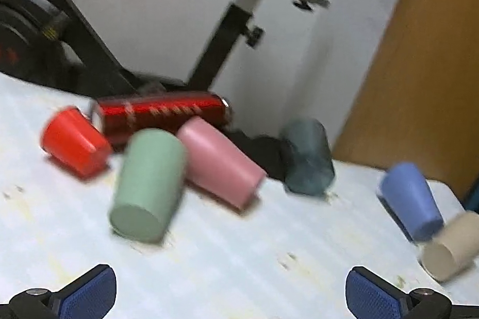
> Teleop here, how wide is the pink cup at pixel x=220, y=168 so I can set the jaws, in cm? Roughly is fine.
That'd be about 6 centimetres.
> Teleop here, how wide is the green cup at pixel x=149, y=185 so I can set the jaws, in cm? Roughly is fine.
That'd be about 6 centimetres.
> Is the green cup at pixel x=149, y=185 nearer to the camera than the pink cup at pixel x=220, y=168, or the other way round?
The green cup, by the look of it.
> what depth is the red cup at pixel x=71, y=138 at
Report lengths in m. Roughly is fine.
Estimated at 0.39 metres.
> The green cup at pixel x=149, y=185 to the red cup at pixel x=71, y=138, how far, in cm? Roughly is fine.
I'd say 11 centimetres.
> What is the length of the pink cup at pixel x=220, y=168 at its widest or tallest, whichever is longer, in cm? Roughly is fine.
Looks like 11 centimetres.
